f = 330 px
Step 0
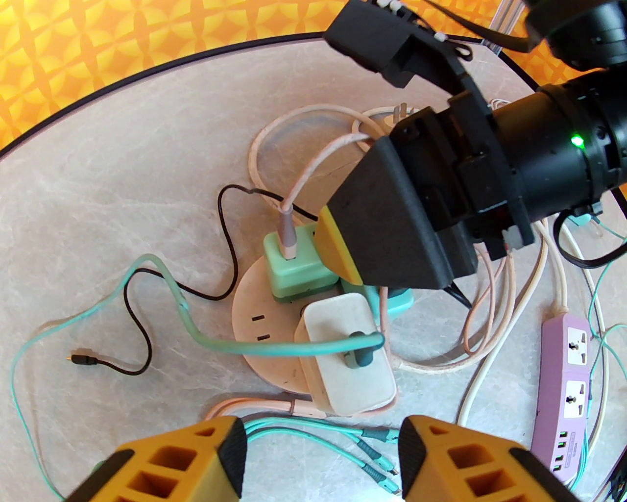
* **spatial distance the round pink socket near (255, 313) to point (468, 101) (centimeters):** 16
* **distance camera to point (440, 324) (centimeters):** 24
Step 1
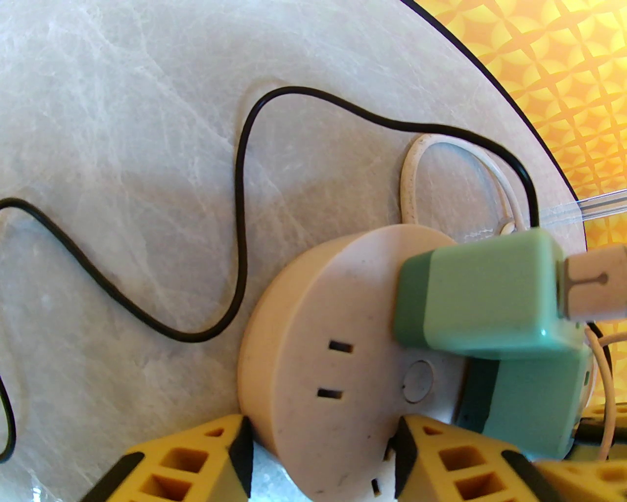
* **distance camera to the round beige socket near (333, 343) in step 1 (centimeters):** 8
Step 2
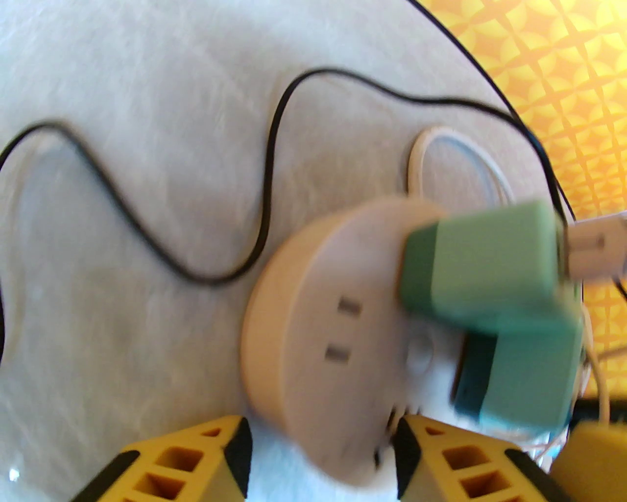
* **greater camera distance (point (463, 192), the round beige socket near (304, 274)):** point (463, 192)
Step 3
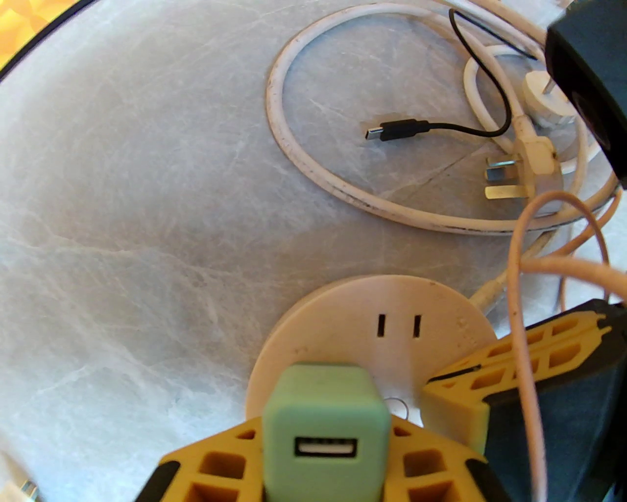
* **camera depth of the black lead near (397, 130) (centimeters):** 13
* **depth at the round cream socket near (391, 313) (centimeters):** 11
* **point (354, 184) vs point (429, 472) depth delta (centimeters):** 7
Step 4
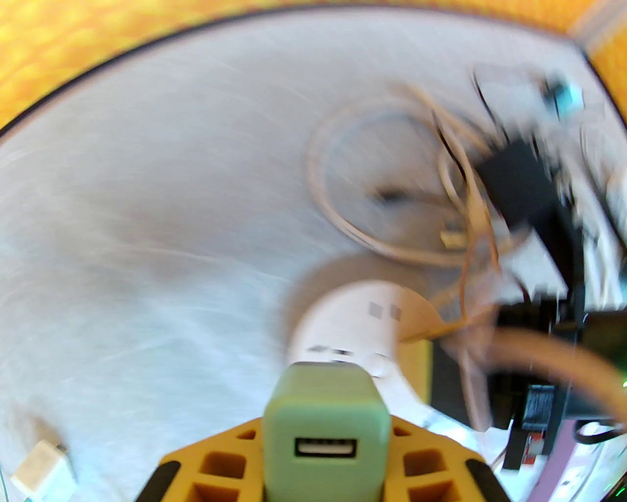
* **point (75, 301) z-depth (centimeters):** 20
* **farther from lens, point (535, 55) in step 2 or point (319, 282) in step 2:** point (535, 55) in step 2
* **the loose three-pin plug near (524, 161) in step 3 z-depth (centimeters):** 12
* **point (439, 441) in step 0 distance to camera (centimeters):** 7
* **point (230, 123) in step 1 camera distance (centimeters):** 11
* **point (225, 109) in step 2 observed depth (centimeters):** 10
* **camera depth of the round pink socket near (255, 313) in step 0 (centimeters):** 20
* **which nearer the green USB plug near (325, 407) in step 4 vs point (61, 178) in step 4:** green USB plug near (325, 407) in step 4
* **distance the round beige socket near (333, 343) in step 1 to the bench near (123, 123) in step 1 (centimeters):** 9
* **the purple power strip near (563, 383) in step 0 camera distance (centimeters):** 20
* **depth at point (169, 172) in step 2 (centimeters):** 9
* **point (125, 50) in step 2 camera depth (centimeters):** 8
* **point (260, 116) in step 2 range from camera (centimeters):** 11
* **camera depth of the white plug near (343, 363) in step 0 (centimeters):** 14
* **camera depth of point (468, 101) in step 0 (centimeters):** 9
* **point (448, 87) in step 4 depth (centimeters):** 26
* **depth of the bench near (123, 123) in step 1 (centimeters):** 8
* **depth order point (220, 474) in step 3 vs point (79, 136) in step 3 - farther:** point (79, 136) in step 3
